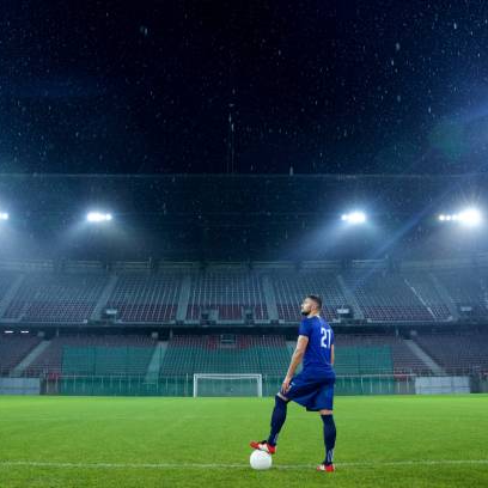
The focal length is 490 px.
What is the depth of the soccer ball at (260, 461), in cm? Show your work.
Endpoints: (249, 460), (272, 460)
True span ≈ 26.6 cm
Apparent span = 272 − 249 = 23 px
Depth = focal length × true span ÷ apparent span = 490 × 26.6 ÷ 23 = 566.7 cm
